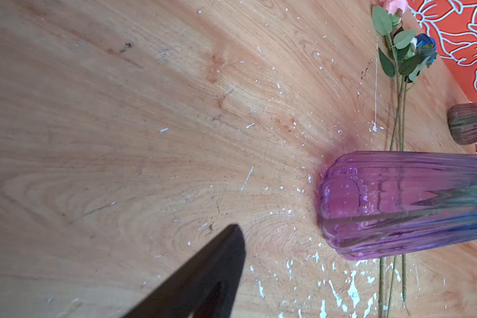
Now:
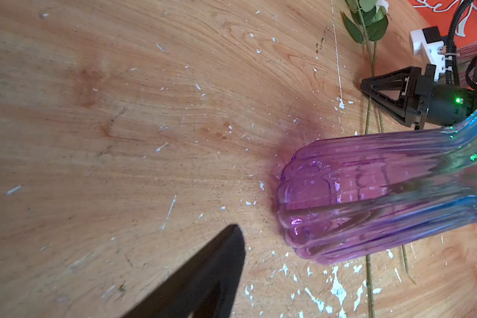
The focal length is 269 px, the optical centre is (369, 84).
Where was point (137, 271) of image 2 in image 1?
[221, 217]
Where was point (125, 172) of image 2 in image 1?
[226, 138]
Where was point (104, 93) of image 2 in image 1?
[223, 75]
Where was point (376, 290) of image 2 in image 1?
[384, 307]
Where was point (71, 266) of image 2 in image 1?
[185, 197]
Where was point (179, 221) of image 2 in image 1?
[252, 188]
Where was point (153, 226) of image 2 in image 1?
[236, 186]
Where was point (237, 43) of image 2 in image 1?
[307, 57]
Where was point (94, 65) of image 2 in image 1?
[220, 53]
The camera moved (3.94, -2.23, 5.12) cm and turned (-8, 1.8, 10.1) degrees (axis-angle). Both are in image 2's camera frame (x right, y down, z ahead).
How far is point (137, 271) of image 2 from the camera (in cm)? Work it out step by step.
In image 1: (221, 217)
Lens distortion: small, but non-square pixels can throw off triangulation
Estimated depth ≈ 16.8 cm
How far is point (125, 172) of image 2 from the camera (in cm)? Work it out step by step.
In image 1: (226, 138)
Lens distortion: small
Without the rotation = (226, 138) rotated by (8, -1.8, -10.1) degrees = (227, 125)
Shift in x = 227 - 125 = 102 px
Pixels from centre = 227 - 369 = -142 px
Depth = (focal length · move right - pixels from centre · move ahead) / shift = (269 · 3.94 - (-142) · 5.12) / 102 = (1059.86 - (-727.04)) / 102 = 1786.9 / 102 = 17.5 cm
